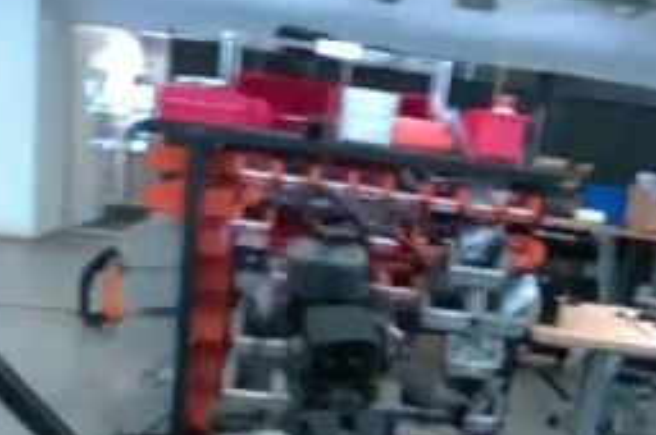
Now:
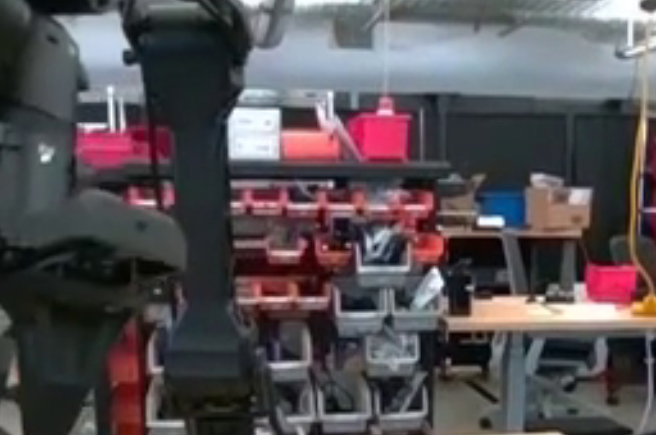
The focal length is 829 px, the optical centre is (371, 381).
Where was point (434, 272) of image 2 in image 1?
[528, 279]
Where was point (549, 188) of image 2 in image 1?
[655, 189]
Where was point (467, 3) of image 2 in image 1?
out of view
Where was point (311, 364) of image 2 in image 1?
[391, 355]
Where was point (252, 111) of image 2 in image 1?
[369, 92]
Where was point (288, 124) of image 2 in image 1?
[404, 111]
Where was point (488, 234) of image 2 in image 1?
[583, 227]
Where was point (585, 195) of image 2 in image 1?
out of view
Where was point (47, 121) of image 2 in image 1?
moved
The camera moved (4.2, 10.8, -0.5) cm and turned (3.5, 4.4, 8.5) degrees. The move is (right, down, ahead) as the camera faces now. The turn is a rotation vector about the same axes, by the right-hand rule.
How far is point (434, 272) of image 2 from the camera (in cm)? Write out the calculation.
In image 1: (528, 279)
Lens distortion: small
Without the rotation = (528, 279) rotated by (-3.5, -4.4, -8.5) degrees = (450, 314)
Shift in y = 314 - 272 = 42 px
Pixels from centre = 314 - 381 = -67 px
Depth = (focal length · move down - pixels from centre · move ahead) / shift = (829 · 10.8 - (-67) · (-0.5)) / 42 = (8953.2 - 33.5) / 42 = 8919.7 / 42 = 212.4 cm
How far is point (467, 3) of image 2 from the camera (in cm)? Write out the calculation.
In image 1: out of view, so can't triangulate
Estimated depth ≈ 463.1 cm
